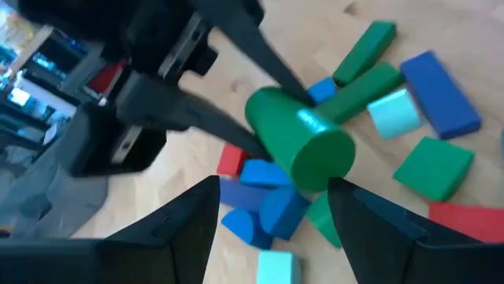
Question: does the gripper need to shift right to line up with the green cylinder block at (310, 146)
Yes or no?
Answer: yes

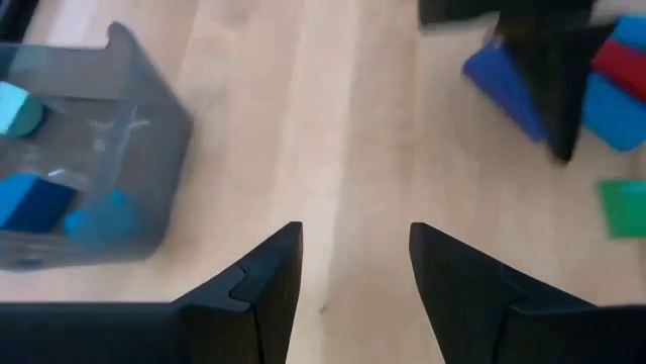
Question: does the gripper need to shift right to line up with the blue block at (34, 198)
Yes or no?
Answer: no

